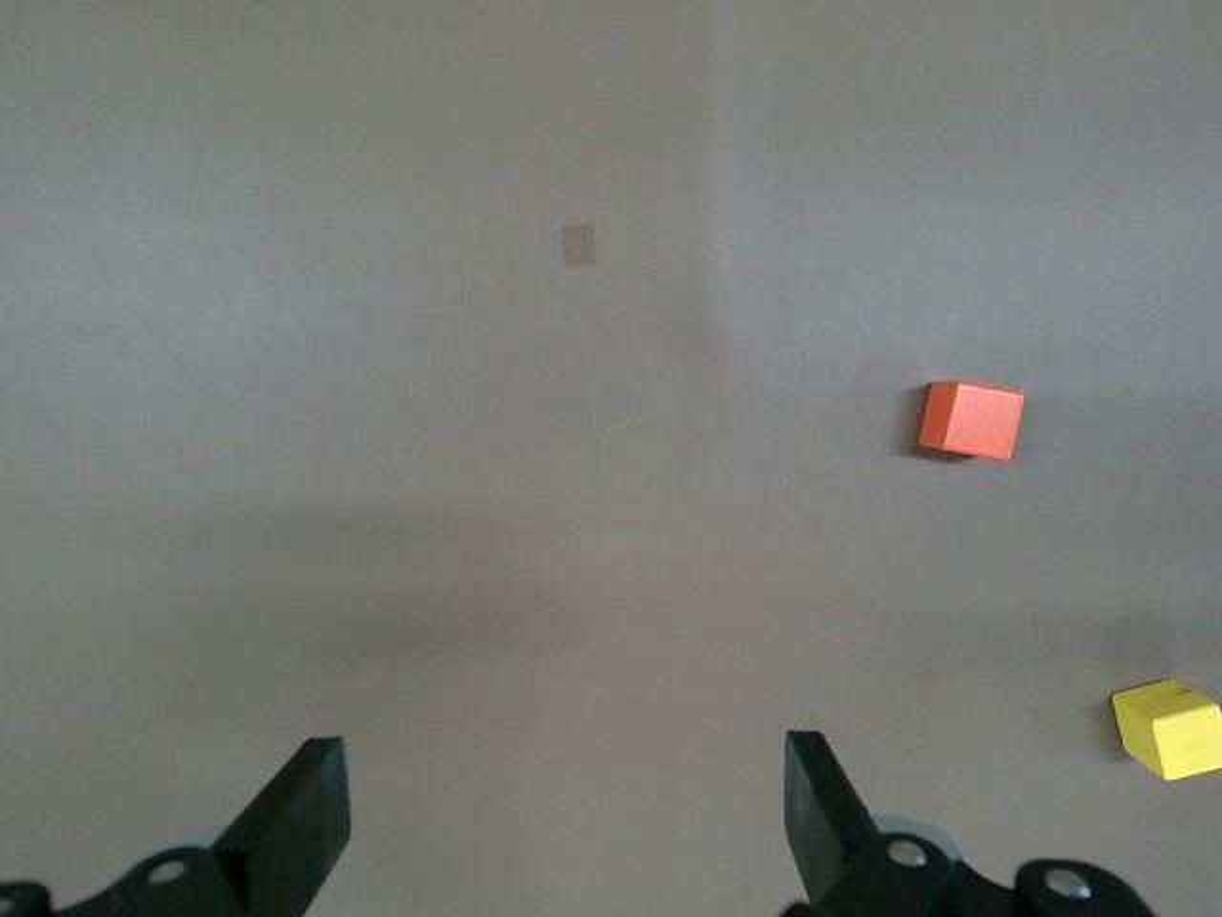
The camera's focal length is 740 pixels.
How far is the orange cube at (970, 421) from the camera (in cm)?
50.7
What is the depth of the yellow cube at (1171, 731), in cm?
52.3
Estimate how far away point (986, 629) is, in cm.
57.4
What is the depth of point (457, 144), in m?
0.545
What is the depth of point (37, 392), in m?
0.571
